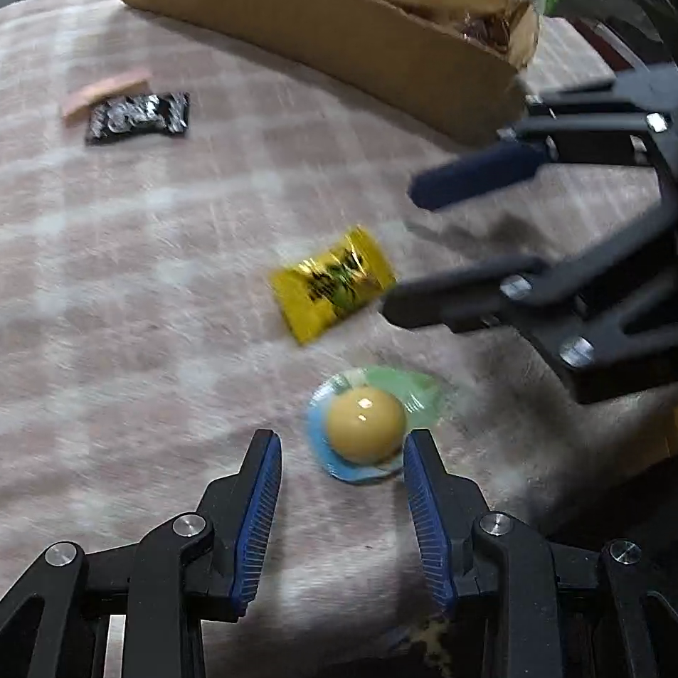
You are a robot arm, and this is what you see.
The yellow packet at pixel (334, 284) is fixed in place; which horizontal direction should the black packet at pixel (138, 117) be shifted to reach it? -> Right
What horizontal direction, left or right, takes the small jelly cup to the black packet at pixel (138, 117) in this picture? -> Left
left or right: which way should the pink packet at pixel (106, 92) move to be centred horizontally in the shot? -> Right
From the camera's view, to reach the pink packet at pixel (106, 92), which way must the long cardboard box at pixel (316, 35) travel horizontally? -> Left
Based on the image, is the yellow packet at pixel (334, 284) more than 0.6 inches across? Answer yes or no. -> Yes
